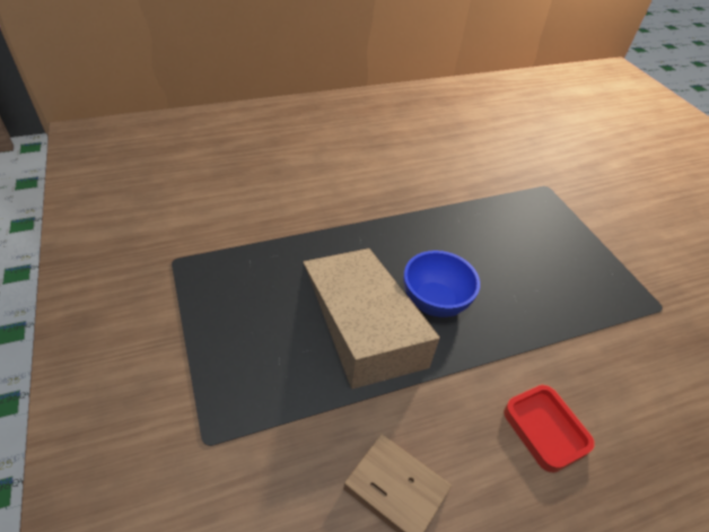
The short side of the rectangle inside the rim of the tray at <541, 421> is 5.1 centimeters.
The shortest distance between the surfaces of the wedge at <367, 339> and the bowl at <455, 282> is 0.5 centimeters.
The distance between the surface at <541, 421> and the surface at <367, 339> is 20.2 centimeters.
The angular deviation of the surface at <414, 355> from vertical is 0 degrees.
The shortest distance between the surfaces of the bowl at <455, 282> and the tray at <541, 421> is 11.1 centimeters.
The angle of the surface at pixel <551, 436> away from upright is 90 degrees.
